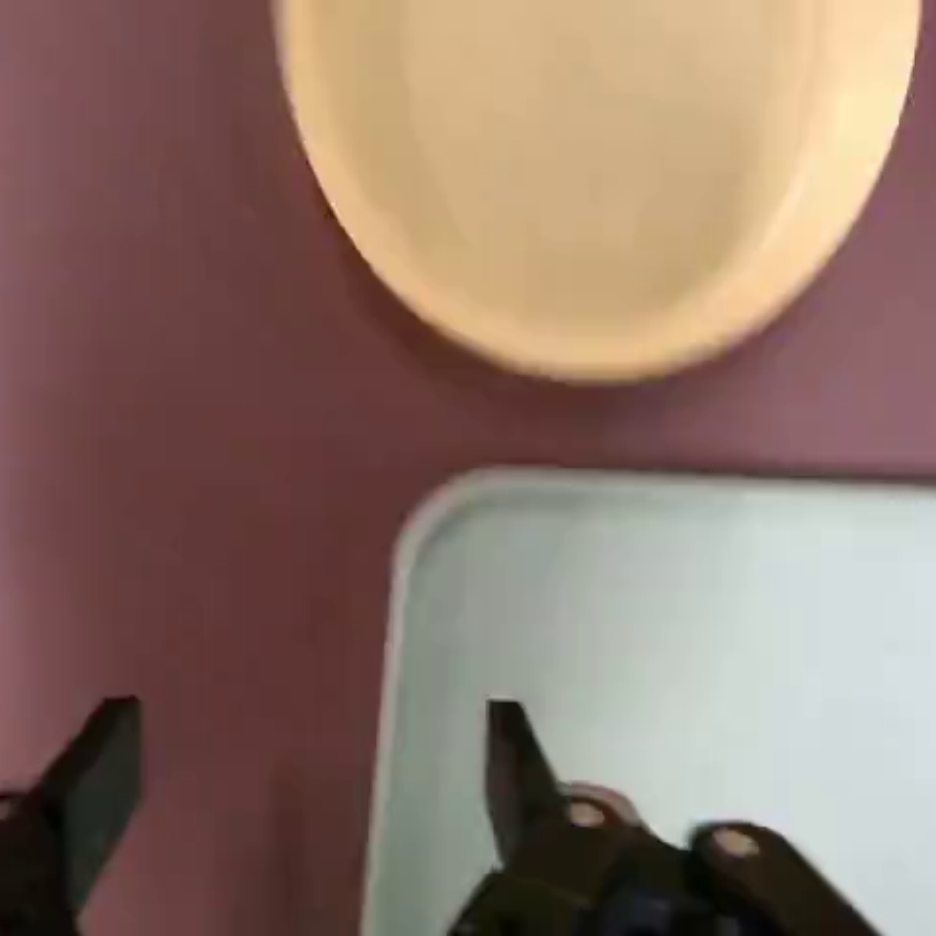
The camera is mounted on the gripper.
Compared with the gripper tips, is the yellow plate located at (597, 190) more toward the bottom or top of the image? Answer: top
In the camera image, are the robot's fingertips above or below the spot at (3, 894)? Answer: above
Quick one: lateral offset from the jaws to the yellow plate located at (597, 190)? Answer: right: 3.3 in
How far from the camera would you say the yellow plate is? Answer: 9.4 in
